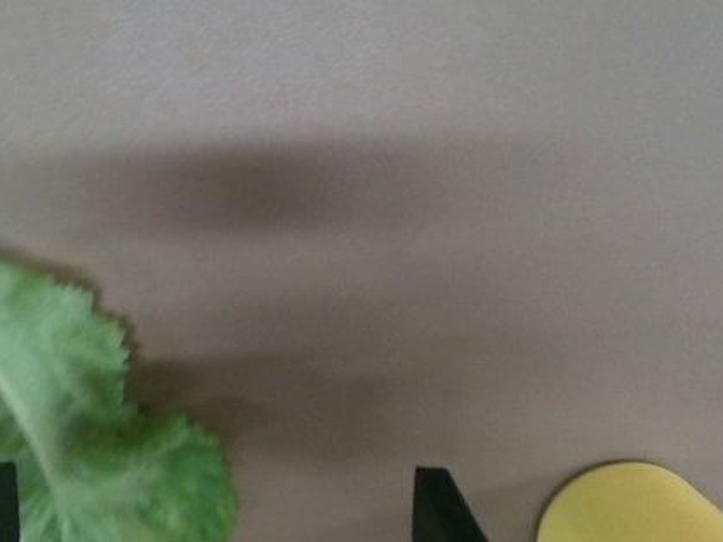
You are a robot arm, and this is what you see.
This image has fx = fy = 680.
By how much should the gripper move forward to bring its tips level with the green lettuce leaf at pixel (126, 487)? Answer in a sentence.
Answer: Only counting the approach direction, the green lettuce leaf at pixel (126, 487) is forward of the fingertip plane by 63 mm.
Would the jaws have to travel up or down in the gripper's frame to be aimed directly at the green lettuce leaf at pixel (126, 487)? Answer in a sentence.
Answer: For pointing at the green lettuce leaf at pixel (126, 487), the required vertical shift in gripper coordinates is down.
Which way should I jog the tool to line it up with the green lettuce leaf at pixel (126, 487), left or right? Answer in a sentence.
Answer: With the gripper as reference, the green lettuce leaf at pixel (126, 487) sits to the left.
